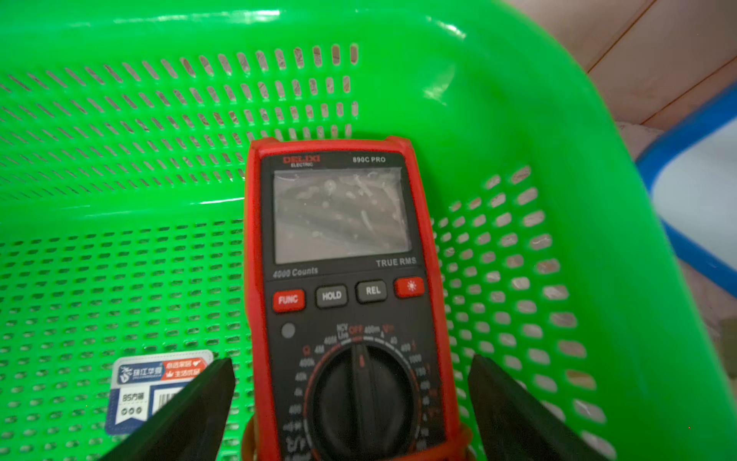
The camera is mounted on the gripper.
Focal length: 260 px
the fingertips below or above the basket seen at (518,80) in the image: Below.
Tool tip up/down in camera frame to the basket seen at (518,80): Up.
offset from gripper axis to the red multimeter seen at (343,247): 5 mm left, then 36 mm up.
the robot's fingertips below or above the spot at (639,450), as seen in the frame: Above.
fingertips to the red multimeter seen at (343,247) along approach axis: 25 mm.
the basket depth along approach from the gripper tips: 30 mm.
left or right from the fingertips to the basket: Right.
